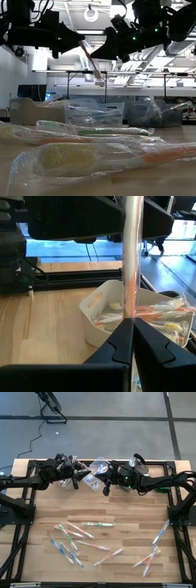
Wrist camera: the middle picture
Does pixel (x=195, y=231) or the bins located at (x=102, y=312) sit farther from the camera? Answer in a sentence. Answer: Of the pair pixel (x=195, y=231) and the bins located at (x=102, y=312), the one farther out is pixel (x=195, y=231).
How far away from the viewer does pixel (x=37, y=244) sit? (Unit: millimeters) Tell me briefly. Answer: The z-distance from the camera to pixel (x=37, y=244) is 3062 mm.
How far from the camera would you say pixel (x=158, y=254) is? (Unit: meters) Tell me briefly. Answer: Pixel (x=158, y=254) lies at roughly 3.298 m from the camera.
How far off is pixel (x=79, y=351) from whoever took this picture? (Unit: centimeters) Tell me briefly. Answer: Measured from the camera, pixel (x=79, y=351) is 35.2 cm away.
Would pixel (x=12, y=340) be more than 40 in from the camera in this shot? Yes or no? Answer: No.
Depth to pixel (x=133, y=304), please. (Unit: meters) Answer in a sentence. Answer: In this image, the depth of pixel (x=133, y=304) is roughly 0.105 m.
